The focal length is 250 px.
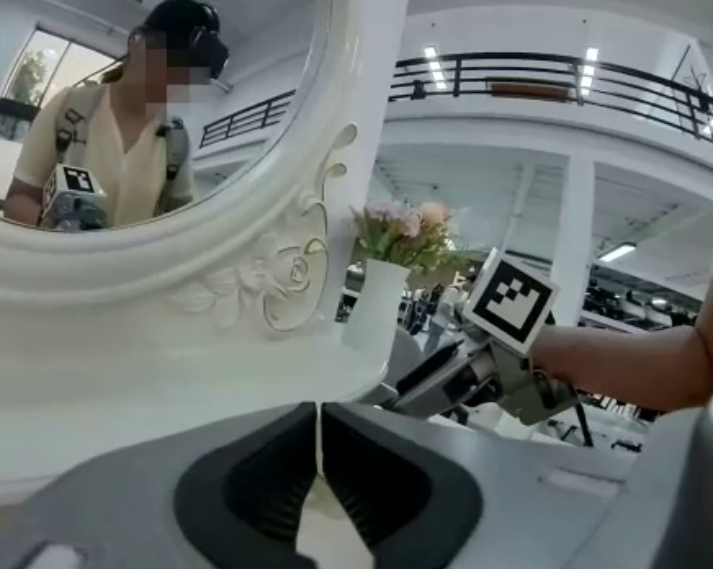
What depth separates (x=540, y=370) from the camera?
19.9 cm

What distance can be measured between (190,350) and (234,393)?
0.071m

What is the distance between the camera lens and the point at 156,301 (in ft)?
0.549

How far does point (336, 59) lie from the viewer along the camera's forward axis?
267 millimetres

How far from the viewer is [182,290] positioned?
0.616 ft

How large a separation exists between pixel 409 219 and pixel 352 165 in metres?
0.146

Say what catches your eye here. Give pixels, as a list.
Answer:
- oval mirror [98, 51]

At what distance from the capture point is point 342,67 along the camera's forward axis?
0.901 feet

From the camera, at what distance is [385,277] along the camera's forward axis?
1.357 ft

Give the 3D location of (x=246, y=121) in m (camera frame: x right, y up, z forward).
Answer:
(-1.917, 3.000, 3.721)

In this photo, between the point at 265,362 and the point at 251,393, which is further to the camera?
the point at 265,362

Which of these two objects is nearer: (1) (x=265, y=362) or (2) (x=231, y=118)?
(1) (x=265, y=362)

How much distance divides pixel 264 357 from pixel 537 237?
4.323 m

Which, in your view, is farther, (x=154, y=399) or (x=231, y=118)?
(x=231, y=118)

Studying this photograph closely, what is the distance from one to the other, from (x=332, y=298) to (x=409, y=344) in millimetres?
682

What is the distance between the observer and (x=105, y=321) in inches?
5.14

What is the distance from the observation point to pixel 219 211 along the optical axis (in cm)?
19.2

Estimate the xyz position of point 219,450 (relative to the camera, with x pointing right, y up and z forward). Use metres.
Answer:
(-0.038, -0.049, 0.057)
